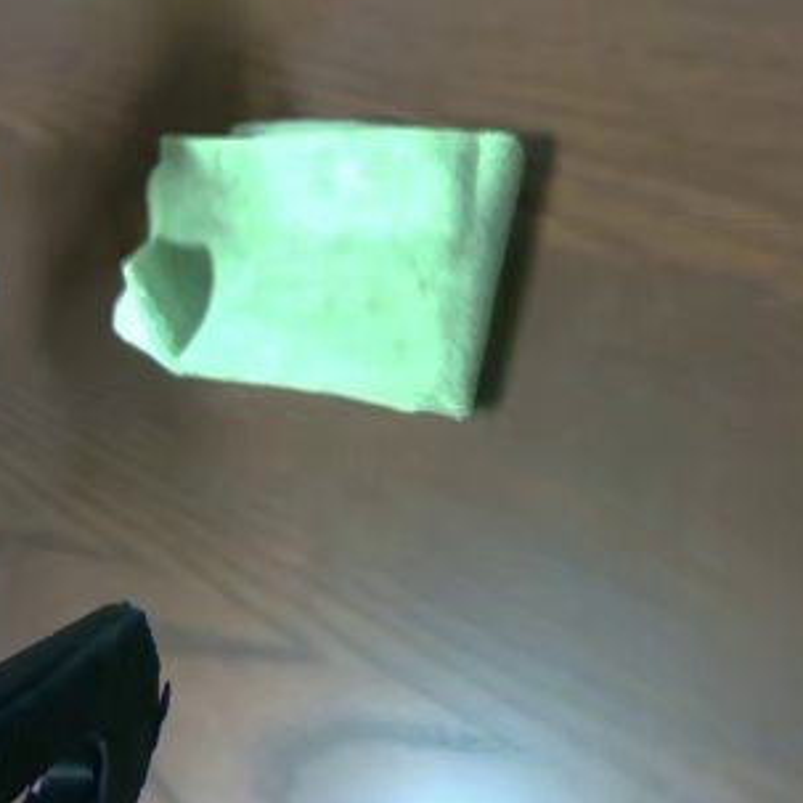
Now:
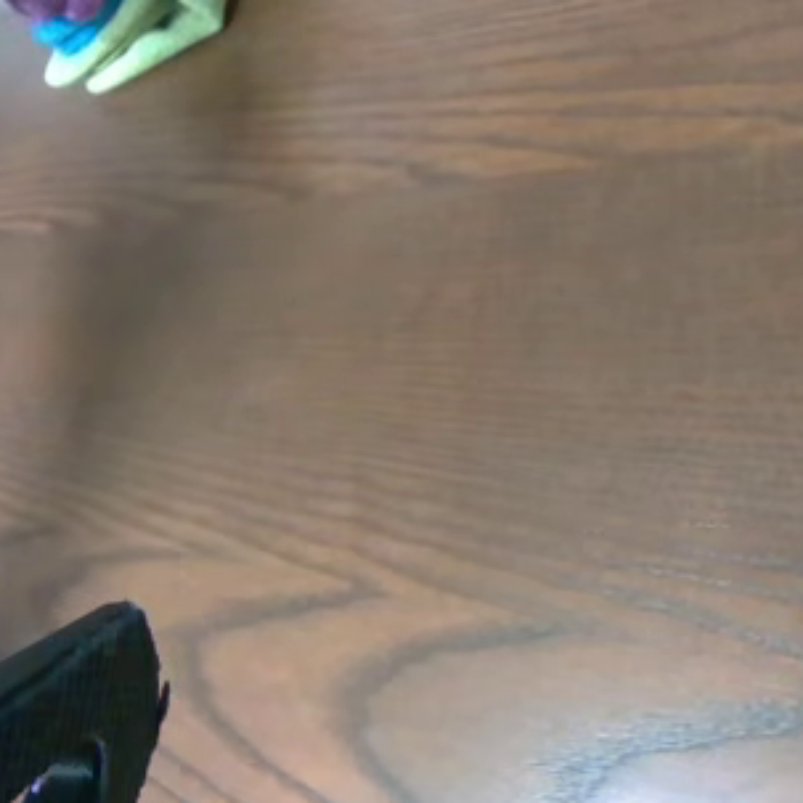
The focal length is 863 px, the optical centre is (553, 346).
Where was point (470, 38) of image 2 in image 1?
[502, 62]
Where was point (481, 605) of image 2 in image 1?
[428, 701]
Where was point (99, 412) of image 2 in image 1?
[32, 369]
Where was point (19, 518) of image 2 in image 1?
out of view
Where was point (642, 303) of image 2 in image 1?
[642, 428]
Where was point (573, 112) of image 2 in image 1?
[603, 189]
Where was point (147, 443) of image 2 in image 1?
[84, 422]
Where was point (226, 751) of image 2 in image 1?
hidden
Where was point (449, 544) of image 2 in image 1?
[403, 628]
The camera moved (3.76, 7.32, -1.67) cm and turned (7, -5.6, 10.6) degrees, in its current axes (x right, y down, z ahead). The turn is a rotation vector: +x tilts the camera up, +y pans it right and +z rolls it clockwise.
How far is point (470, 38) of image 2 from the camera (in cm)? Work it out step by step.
Same point in image 1: (502, 62)
Lens distortion: small
With the camera's turn undone = (502, 62) rotated by (-7, 5.6, -10.6) degrees = (546, 181)
Disparity in y = 181 - 38 = 143 px
Pixels from centre = 181 - 346 = -165 px
Depth = (focal length × move down - pixels from centre × move ahead) / disparity = (863 × 7.32 - (-165) × (-1.67)) / 143 = (6317.16 - 275.55) / 143 = 6041.61 / 143 = 42.2 cm
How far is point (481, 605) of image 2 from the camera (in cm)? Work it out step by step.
Same point in image 1: (428, 701)
Lens distortion: small
With the camera's turn undone = (428, 701) rotated by (-7, 5.6, -10.6) degrees = (589, 839)
Disparity in y = 839 - 605 = 234 px
Pixels from centre = 839 - 346 = 493 px
Depth = (focal length × move down - pixels from centre × move ahead) / disparity = (863 × 7.32 - 493 × (-1.67)) / 234 = (6317.16 - (-823.31)) / 234 = 7140.47 / 234 = 30.5 cm
